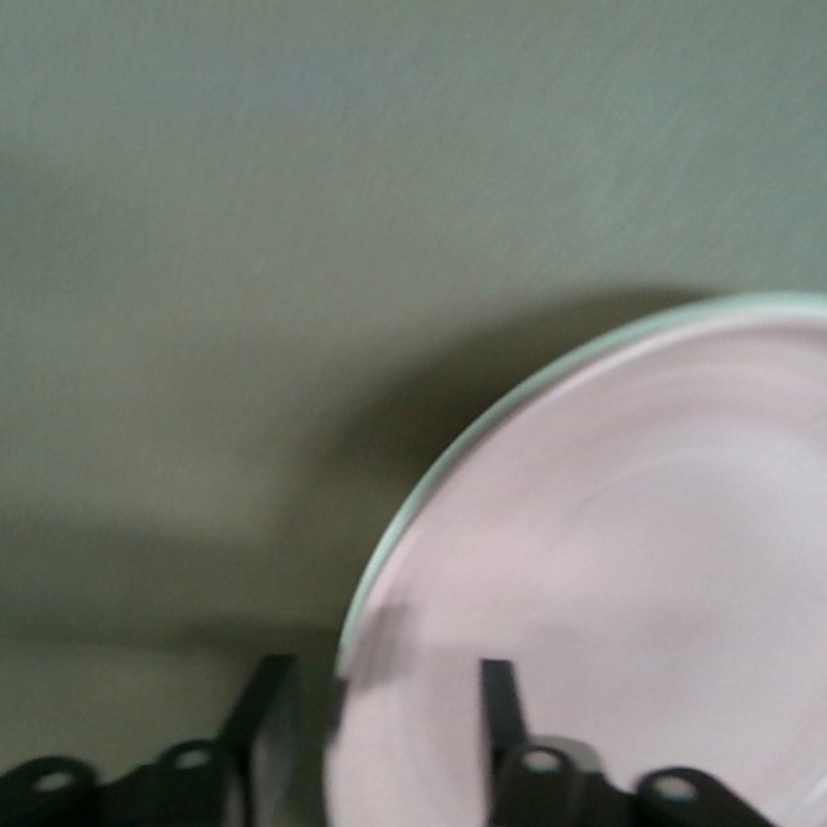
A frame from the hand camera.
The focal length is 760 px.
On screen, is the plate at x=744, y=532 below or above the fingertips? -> above
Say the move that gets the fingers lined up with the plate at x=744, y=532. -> 9.0 cm right, then 3.7 cm up
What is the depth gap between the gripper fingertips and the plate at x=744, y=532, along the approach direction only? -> approximately 3.1 cm
